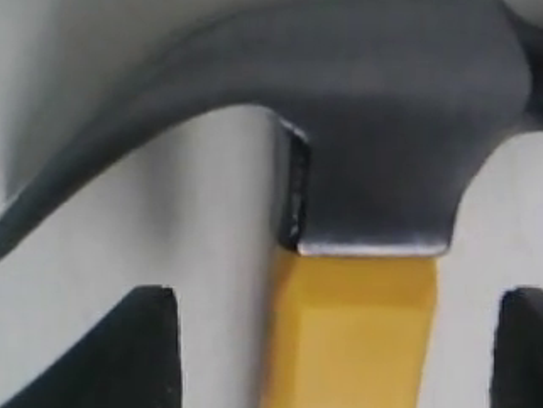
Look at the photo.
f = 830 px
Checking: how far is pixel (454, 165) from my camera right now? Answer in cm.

approx. 11.3 centimeters

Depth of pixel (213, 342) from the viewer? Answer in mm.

approx. 144 millimeters

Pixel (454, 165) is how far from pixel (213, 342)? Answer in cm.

approx. 5.5 centimeters

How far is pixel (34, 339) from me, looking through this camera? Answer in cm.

approx. 14.0 centimeters

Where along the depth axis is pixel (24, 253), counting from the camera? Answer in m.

approx. 0.136 meters

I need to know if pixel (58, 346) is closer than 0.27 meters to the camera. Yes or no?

yes

